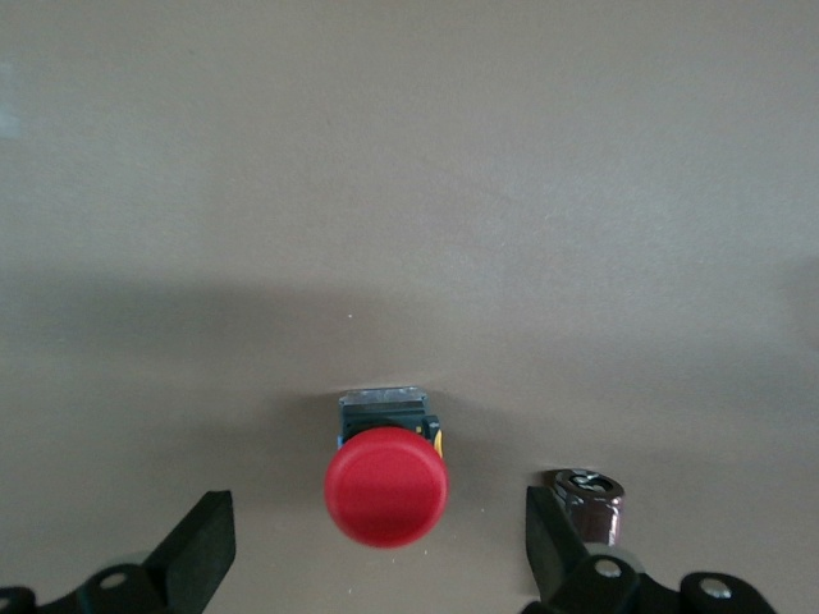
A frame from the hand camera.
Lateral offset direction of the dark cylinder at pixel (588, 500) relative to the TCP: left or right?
right
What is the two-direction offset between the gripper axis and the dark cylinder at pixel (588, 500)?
8.4 cm right; 2.2 cm down
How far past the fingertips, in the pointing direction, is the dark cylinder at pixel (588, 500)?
4.3 cm
